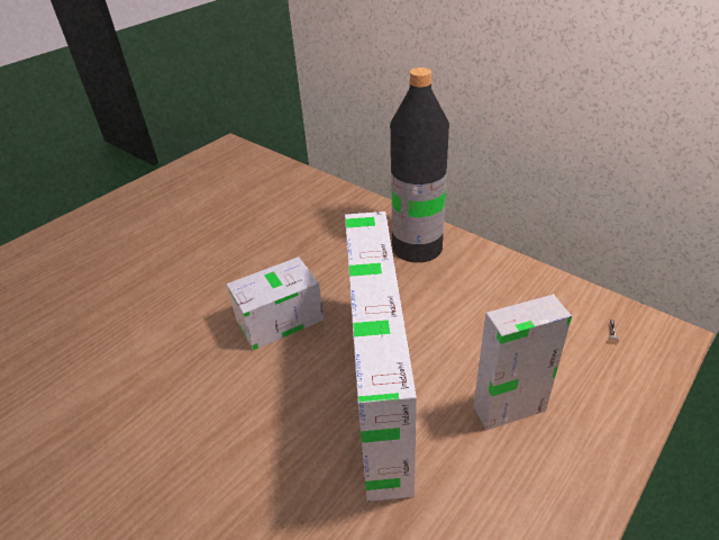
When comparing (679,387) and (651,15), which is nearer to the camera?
(679,387)

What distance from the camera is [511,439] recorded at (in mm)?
682

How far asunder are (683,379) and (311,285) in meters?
0.523

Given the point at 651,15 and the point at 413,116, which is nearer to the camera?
the point at 413,116

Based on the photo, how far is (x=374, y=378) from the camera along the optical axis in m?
0.533

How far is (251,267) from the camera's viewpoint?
37.83 inches

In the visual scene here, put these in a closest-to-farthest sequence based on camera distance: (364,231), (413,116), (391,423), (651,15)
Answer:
(391,423)
(364,231)
(413,116)
(651,15)

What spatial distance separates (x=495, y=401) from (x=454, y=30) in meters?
0.758

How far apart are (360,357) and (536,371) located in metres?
0.227

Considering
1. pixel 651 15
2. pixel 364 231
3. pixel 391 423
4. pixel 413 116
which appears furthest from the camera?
pixel 651 15

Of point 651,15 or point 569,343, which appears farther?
point 651,15

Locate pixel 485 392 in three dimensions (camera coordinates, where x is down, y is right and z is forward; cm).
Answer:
(14.6, 15.1, 66.4)

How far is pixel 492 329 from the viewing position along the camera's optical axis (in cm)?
60.0

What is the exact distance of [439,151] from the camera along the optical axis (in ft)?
2.687

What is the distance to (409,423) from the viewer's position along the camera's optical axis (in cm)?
54.0

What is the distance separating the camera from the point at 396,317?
592 mm

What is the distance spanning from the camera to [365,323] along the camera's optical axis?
0.588 metres

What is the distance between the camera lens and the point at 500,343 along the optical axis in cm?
58.9

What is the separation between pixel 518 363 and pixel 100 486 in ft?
1.665

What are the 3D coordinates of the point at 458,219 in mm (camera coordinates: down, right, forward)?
(-121, 242, 1350)

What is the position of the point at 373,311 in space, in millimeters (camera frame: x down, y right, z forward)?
(44, 15, 602)

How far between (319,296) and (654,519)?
1.159 metres

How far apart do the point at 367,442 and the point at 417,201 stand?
0.424 m
